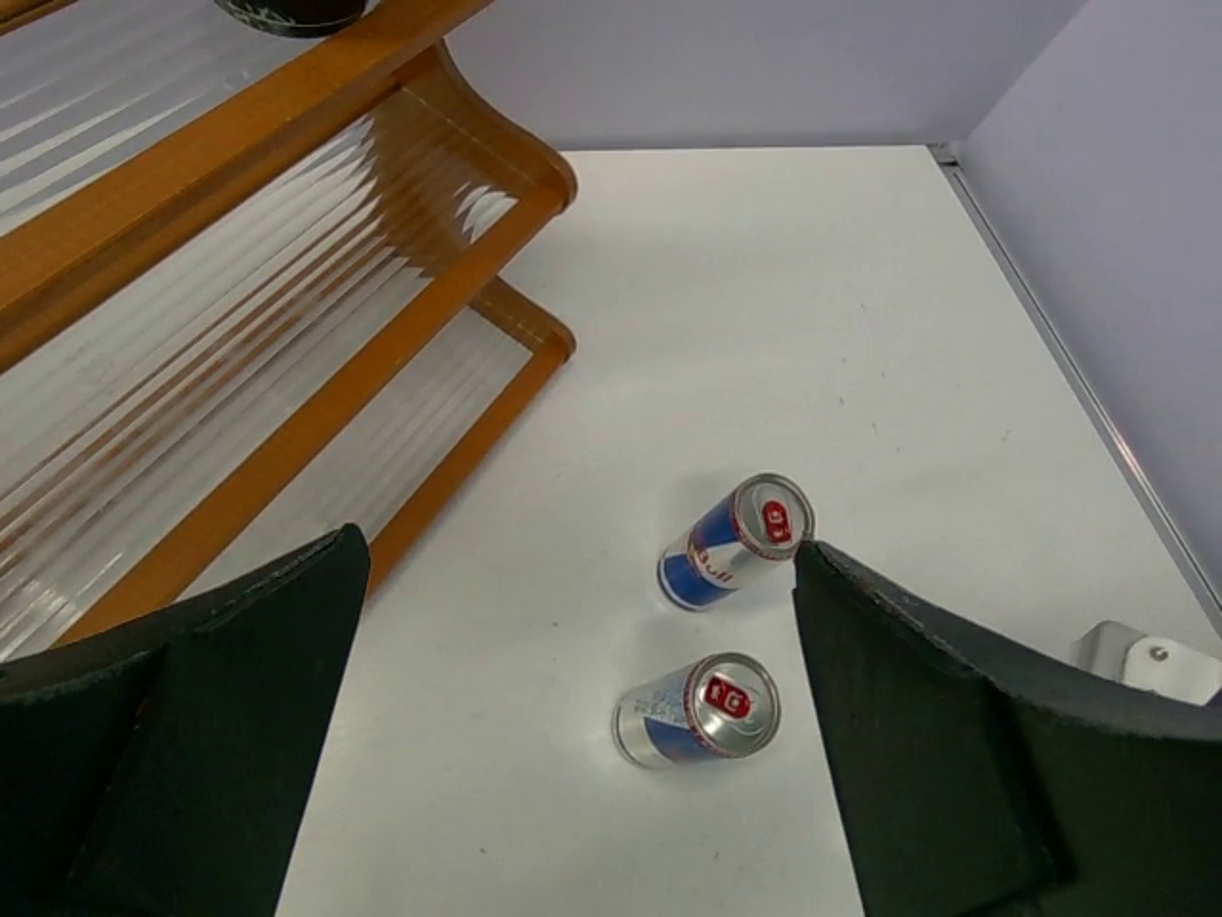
> Determine whether the can near (711,711) is wider than 12cm. Write 1 for yes and 0 for no.
0
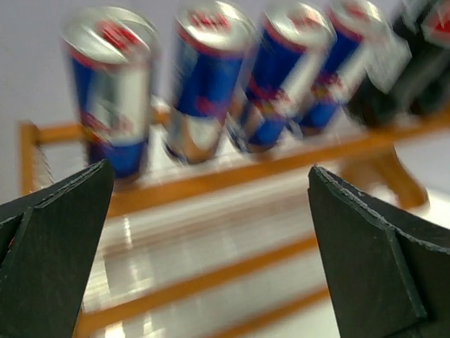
> Determine whether the blue-and-silver energy-drink can near (297,38) is wider than 10cm. Write 1 for yes and 0 for no.
0
